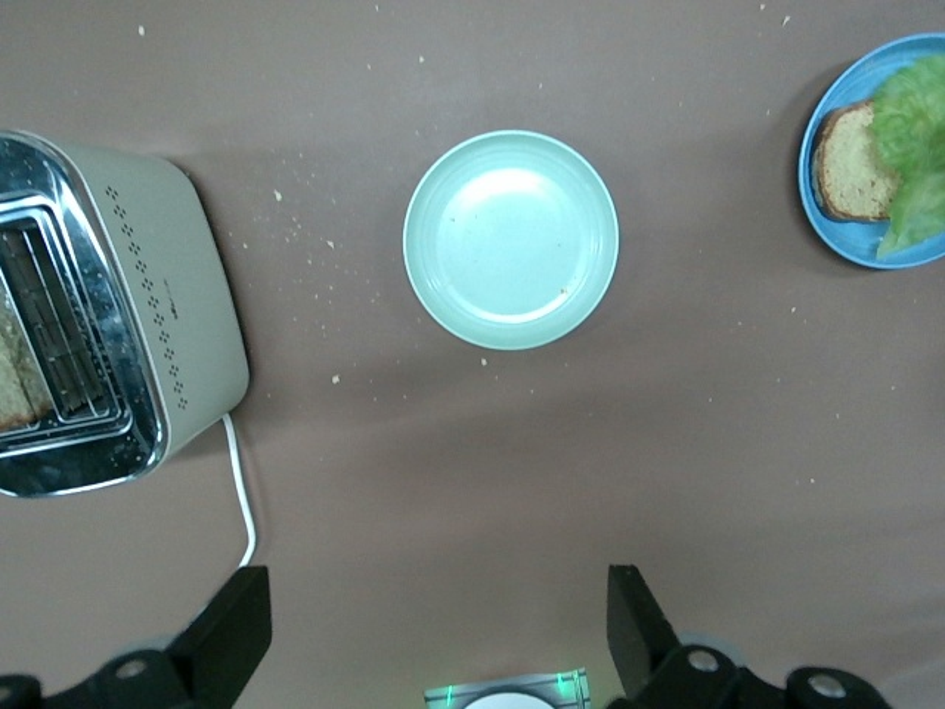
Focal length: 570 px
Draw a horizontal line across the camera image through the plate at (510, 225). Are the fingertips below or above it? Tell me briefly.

The fingertips appear below the plate at (510, 225) in the camera image.

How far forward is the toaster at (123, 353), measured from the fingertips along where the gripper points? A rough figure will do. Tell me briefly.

About 23 centimeters.

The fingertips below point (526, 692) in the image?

No.

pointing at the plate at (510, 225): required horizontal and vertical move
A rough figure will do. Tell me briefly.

That's 4 centimeters right and 16 centimeters up.

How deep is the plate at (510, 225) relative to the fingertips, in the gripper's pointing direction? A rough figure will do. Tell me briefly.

Looks like 39 centimeters.

